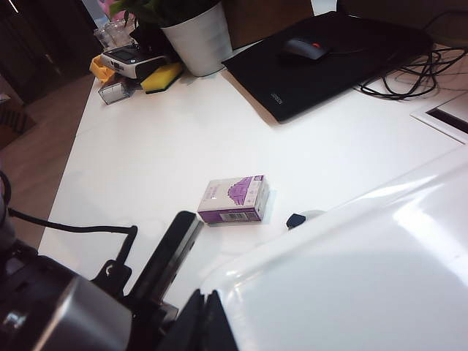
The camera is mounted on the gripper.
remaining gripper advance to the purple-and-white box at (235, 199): 25.1 cm
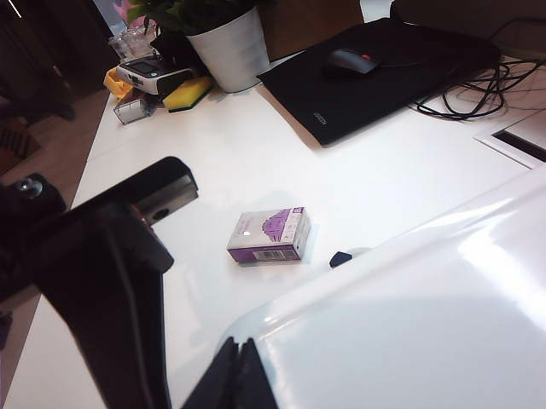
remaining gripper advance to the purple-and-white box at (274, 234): 25.0 cm
